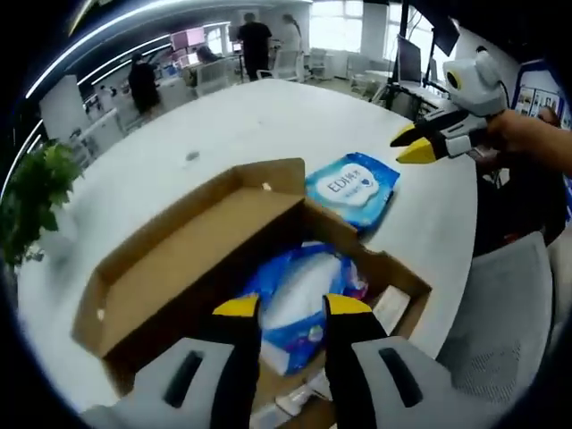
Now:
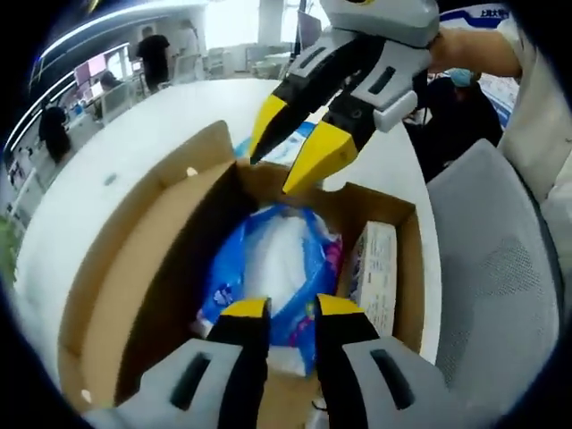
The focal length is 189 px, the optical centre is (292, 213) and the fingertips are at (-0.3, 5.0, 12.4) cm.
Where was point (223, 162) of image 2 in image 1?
[294, 194]
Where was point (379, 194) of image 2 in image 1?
[406, 269]
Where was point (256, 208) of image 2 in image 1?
[310, 238]
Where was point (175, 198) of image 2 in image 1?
[247, 206]
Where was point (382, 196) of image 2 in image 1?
[409, 271]
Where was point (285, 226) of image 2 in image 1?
[324, 264]
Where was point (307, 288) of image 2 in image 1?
[318, 317]
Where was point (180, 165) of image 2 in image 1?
[258, 177]
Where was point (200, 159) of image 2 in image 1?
[276, 182]
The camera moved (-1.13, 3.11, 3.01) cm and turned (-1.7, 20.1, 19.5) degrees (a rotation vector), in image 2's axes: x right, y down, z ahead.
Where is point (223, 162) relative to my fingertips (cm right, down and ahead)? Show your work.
In image 1: (294, 194)
Lens distortion: too large to triangulate
Depth ≈ 15.8 cm
Right of the camera ≈ -6.2 cm
Down from the camera ≈ -4.6 cm
Offset = (right, down, depth) - fingertips = (-6.2, -4.6, 15.8) - (-0.3, 5.0, 12.4) = (-5.9, -9.6, 3.4) cm
Would closing now pinch that exact spot? no
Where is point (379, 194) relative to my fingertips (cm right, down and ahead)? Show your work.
In image 1: (406, 269)
Lens distortion: too large to triangulate
Depth ≈ 13.1 cm
Right of the camera ≈ 6.5 cm
Down from the camera ≈ -1.4 cm
Offset = (right, down, depth) - fingertips = (6.5, -1.4, 13.1) - (-0.3, 5.0, 12.4) = (6.8, -6.4, 0.7) cm
Would closing now pinch that exact spot? no
